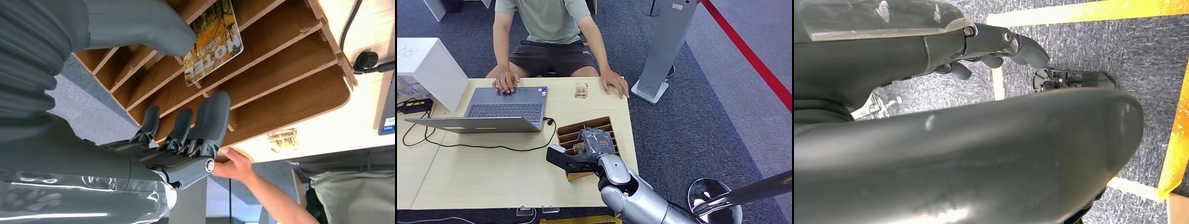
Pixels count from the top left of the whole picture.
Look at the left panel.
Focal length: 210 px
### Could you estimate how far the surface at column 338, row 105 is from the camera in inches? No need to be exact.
6in

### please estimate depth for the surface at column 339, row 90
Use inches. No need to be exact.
6in

